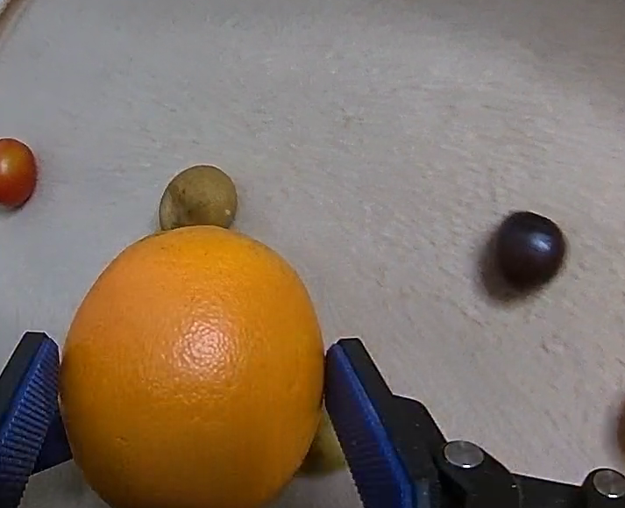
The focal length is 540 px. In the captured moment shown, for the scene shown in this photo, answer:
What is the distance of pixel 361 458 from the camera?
99 mm

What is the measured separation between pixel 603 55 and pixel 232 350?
0.497ft

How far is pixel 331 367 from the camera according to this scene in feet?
0.393

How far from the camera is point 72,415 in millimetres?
107

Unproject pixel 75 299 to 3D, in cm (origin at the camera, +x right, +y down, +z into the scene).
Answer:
(-9.9, 2.0, 21.2)

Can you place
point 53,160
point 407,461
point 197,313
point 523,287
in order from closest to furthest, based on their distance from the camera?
point 407,461 → point 197,313 → point 523,287 → point 53,160

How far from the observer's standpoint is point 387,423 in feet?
0.312

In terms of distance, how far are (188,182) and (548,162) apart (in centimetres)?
12.0

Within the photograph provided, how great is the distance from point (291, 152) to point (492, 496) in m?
0.141

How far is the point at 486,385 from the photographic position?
15.7cm

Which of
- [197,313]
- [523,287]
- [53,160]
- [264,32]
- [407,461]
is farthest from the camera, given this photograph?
[53,160]

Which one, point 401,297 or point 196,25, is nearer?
point 401,297

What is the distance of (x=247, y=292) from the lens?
0.369 feet

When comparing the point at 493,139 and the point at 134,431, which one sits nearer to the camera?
the point at 134,431

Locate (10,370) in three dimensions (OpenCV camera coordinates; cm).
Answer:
(-5.9, 2.5, 9.3)

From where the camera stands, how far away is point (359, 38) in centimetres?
18.6

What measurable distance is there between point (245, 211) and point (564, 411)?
12.9cm

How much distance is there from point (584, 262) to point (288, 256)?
0.099 metres

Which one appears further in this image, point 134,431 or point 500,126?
point 500,126

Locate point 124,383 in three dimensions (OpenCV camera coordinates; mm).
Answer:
(-37, 27, 102)

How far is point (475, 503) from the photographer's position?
0.246 ft

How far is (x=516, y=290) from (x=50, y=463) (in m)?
0.149

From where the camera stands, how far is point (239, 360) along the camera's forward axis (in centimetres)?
10.5
